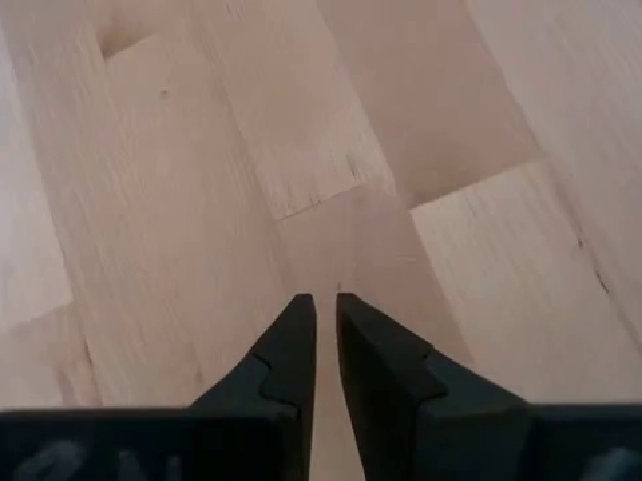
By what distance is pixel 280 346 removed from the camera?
7.4cm

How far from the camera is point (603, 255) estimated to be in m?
0.15

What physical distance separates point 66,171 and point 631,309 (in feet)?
0.74

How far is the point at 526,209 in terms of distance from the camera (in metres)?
0.15

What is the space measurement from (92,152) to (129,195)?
29 mm

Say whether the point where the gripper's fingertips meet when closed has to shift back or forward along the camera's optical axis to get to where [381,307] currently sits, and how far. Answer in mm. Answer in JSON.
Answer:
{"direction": "forward", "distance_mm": 47}

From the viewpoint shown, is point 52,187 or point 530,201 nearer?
point 530,201

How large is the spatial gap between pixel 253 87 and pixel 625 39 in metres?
0.13

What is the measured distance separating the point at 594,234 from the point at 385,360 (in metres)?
0.11

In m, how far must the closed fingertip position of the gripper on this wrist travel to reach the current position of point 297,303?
0.02

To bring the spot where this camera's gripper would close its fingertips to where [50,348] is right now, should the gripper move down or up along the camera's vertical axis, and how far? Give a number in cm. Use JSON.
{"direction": "down", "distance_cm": 2.9}

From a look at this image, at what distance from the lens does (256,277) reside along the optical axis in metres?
0.17

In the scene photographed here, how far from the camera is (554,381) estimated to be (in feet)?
0.47

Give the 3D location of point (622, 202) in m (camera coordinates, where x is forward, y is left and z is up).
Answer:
(0.147, -0.097, 0.012)

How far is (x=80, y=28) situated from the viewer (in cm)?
19.6

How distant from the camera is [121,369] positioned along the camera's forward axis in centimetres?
17.3

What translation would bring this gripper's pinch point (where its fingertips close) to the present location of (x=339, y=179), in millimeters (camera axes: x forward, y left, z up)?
(55, -5, 42)

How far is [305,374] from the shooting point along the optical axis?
6.7cm

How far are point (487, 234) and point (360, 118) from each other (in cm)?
6.2

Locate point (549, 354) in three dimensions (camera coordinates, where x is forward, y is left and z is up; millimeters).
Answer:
(146, -73, -37)

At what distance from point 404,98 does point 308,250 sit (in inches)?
2.63

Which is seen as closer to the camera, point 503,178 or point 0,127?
point 503,178

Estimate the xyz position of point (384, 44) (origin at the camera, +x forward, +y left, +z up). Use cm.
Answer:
(16.7, -2.4, 7.5)

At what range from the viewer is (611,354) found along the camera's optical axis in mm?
143
